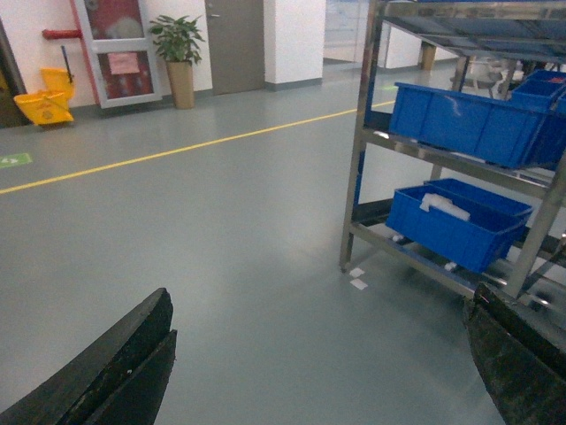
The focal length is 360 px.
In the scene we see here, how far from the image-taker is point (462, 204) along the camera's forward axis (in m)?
1.566

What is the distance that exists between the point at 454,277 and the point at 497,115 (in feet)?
1.821

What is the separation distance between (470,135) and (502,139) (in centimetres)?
9.5

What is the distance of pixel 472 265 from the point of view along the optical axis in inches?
50.50

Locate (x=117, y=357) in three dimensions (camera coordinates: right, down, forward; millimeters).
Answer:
(-35, 28, 73)

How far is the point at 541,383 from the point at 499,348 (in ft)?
0.042

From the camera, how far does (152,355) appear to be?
0.290 ft

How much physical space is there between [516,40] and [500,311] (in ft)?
4.341

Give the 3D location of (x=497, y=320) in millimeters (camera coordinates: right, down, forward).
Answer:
(52, 25, 90)

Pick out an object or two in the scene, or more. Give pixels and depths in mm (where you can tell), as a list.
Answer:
- potted plant (180, 50)
- yellow mop bucket (42, 102)
- stainless-steel rack (358, 158): 1383 mm
- grey door (234, 44)

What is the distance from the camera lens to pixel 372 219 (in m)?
1.606

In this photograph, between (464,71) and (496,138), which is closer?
(496,138)

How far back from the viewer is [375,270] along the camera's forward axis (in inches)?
67.45

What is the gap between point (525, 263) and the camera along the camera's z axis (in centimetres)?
103.3

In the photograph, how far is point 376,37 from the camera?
3.839 ft

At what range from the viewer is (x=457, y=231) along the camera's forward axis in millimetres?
1300

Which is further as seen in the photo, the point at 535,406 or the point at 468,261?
the point at 468,261

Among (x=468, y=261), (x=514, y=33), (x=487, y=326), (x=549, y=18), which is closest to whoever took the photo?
(x=487, y=326)
